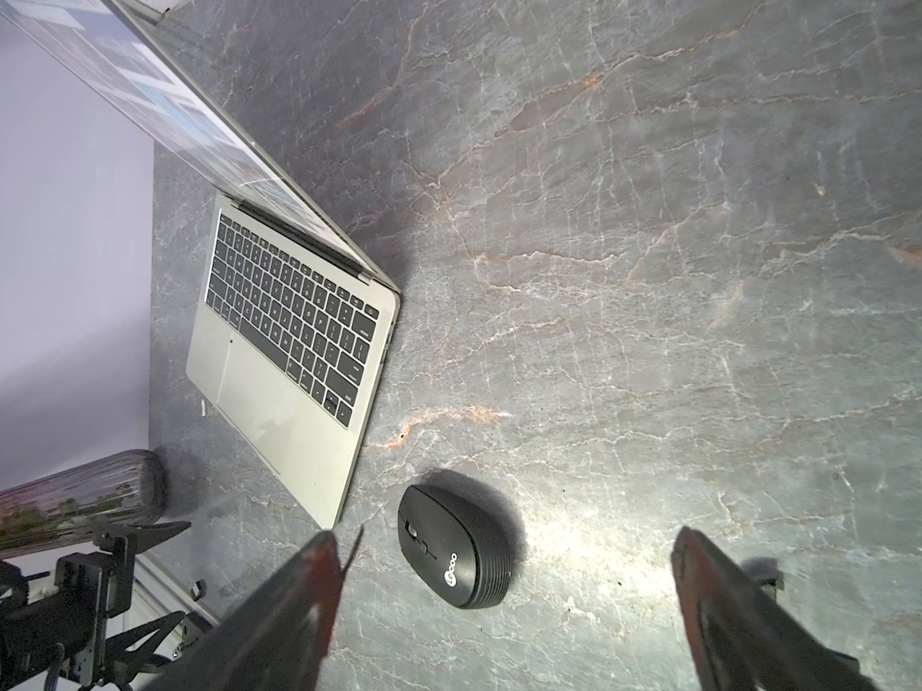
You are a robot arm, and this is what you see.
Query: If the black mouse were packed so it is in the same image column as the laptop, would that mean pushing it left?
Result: yes
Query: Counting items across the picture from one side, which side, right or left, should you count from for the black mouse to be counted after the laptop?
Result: left
